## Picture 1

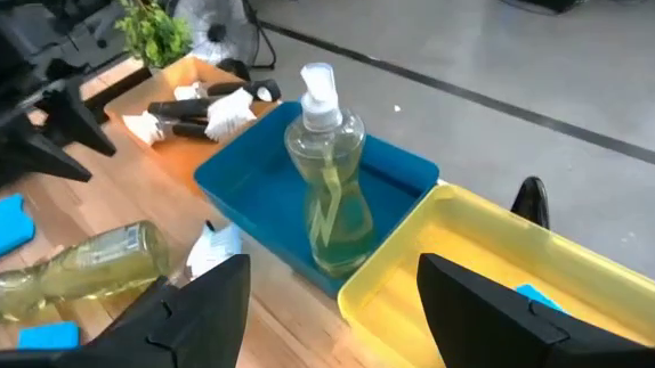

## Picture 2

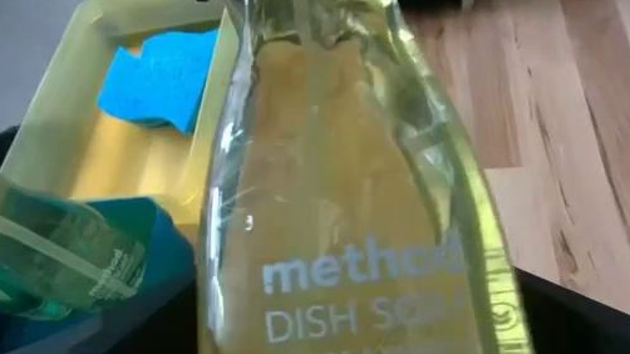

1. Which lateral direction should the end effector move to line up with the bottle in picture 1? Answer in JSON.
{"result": "left"}
